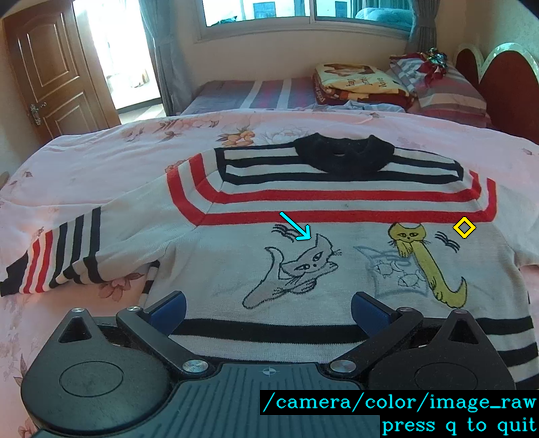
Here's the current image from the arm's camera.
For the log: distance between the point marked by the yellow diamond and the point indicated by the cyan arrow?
203 mm
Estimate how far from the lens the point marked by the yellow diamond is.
249 mm
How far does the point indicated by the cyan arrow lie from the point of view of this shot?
271 mm
